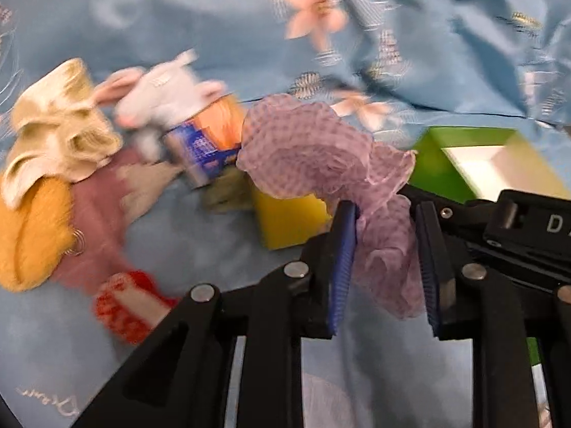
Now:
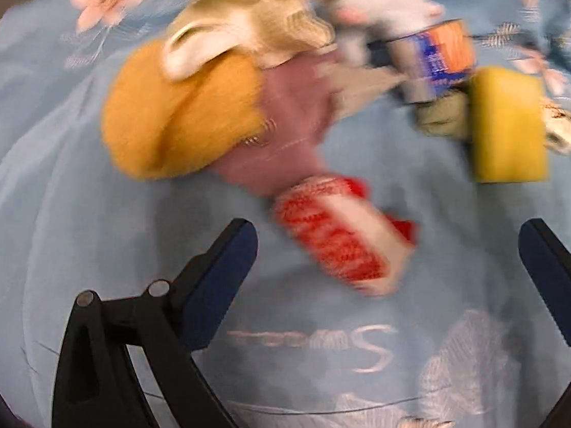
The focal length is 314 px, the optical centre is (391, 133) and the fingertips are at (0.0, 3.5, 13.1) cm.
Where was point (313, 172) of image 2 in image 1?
[118, 269]
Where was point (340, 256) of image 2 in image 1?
[136, 338]
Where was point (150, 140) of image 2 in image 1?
[10, 262]
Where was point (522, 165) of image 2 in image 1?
[299, 223]
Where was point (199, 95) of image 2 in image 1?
[29, 221]
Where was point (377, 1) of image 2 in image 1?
[146, 101]
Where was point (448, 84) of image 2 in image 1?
[222, 163]
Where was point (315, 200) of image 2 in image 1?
[112, 296]
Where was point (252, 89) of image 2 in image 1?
[63, 207]
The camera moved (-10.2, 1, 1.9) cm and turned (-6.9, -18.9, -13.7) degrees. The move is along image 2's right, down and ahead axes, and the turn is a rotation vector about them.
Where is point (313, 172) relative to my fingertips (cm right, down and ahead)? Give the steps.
Match in image 1: (118, 269)
Lens distortion: too large to triangulate
Depth by eye ≈ 18.6 cm
Right of the camera = (x - centre x) × depth / focal length = (313 - 391) × 18.6 / 314 = -4.6 cm
Down from the camera = (y - centre y) × depth / focal length = (172 - 133) × 18.6 / 314 = 2.3 cm
Offset = (right, down, depth) - fingertips = (-4.6, 2.3, 18.6) - (0.0, 3.5, 13.1) = (-4.6, -1.2, 5.5) cm
Between the fingers? no
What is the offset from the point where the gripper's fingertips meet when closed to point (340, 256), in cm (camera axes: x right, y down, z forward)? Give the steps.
Match in image 1: (136, 338)
Lens distortion: too large to triangulate
Depth by eye ≈ 14.6 cm
Right of the camera ≈ -2.5 cm
Down from the camera ≈ 6.1 cm
Offset = (right, down, depth) - fingertips = (-2.5, 6.1, 14.6) - (0.0, 3.5, 13.1) = (-2.5, 2.6, 1.5) cm
Between the fingers? no
